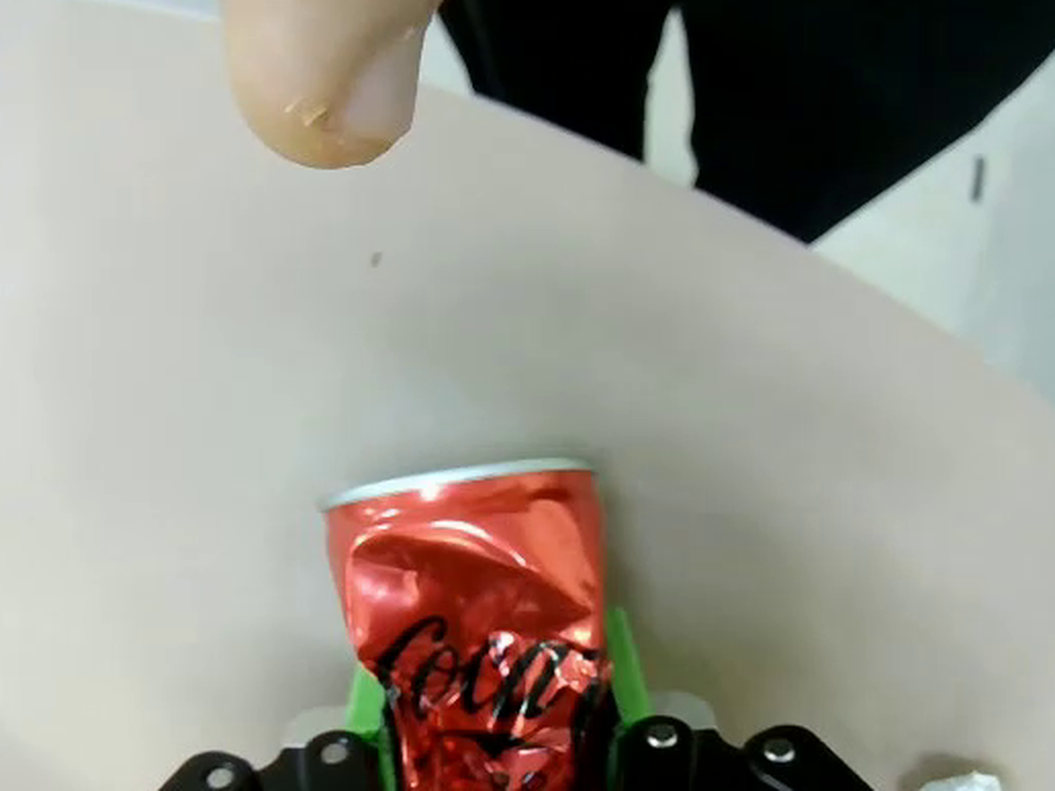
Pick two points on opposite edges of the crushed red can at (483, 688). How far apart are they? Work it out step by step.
True size ≈ 3.6 cm
Opposite edges: (387, 699), (608, 675)
Size in pixels = √((608 - 387)² + (699 - 675)²) = 222 px
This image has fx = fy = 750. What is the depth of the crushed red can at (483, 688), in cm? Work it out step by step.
Depth = focal length × true size / size in pixels = 750 × 3.6 / 222 = 12.2 cm
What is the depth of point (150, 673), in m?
0.172
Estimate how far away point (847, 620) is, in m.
0.150
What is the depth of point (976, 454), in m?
0.146
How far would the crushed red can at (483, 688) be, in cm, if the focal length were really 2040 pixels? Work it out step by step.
Depth = focal length × true size / size in pixels = 2040 × 3.6 / 222 = 33.1 cm
